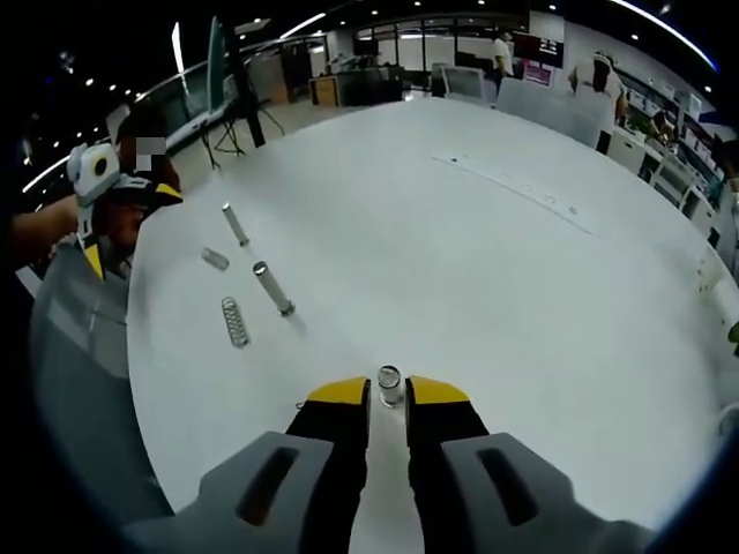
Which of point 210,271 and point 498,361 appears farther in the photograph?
point 210,271

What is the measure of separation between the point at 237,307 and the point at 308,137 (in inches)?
20.45

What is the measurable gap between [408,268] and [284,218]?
0.18 metres

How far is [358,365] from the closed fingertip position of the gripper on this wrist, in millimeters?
50

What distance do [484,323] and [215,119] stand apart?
608mm

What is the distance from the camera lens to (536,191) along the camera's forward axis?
318 millimetres

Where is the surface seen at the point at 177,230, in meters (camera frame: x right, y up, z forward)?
(-0.375, 0.078, 0.335)

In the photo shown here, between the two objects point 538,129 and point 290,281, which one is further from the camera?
point 538,129

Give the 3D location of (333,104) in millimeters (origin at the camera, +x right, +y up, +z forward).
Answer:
(-935, 3401, 4053)

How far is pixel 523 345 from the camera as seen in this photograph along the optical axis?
167 mm

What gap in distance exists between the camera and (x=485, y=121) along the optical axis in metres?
0.60

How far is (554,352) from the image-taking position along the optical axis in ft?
0.52

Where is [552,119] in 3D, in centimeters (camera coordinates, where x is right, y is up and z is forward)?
(67.9, 59.9, 63.4)

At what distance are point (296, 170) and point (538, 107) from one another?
3.107ft

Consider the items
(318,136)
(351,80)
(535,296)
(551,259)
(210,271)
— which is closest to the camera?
(535,296)

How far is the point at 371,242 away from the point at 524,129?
701mm

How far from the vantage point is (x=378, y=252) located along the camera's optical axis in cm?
24.8

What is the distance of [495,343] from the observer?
0.17m

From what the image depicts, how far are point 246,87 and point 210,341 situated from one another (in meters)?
0.71

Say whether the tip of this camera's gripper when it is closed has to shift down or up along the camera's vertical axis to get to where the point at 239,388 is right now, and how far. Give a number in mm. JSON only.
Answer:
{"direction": "down", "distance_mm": 33}

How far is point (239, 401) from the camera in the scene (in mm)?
151

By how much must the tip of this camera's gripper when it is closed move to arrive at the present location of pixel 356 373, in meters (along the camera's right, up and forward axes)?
(-0.021, -0.012, 0.042)

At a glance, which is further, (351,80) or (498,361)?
(351,80)

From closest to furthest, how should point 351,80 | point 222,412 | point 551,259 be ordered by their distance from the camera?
1. point 222,412
2. point 551,259
3. point 351,80

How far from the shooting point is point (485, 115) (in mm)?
661

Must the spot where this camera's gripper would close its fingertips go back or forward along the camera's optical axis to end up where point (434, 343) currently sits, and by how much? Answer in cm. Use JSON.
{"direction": "forward", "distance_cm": 5.3}

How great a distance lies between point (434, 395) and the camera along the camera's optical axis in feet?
0.28
